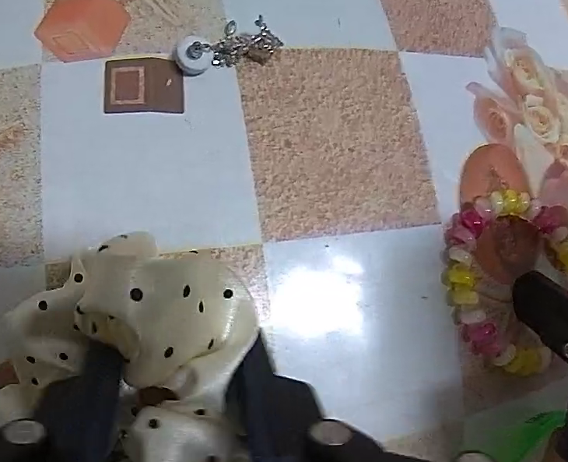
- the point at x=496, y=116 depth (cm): 17.9
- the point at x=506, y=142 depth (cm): 17.8
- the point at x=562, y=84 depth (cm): 19.8
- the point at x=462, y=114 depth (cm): 17.4
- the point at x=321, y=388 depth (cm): 13.9
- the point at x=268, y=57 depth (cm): 15.6
